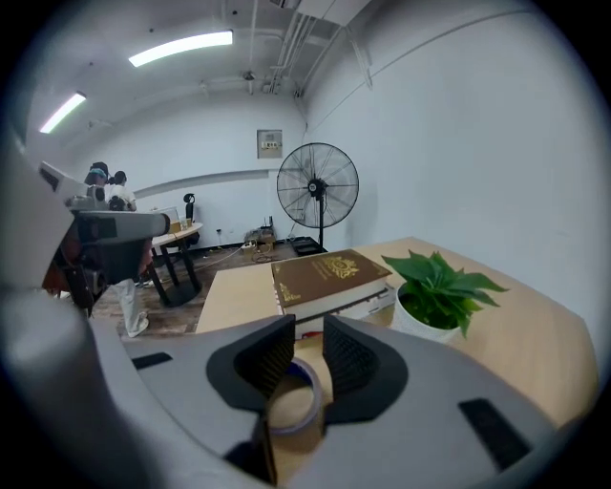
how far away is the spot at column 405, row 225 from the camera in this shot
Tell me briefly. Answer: Roughly 3.0 feet from the viewpoint.
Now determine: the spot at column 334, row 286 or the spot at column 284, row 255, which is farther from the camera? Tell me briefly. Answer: The spot at column 284, row 255, by depth.
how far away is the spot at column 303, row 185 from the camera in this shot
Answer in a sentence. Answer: It's 4.3 feet away.
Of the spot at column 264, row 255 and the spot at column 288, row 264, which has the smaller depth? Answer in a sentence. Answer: The closer one is the spot at column 288, row 264.
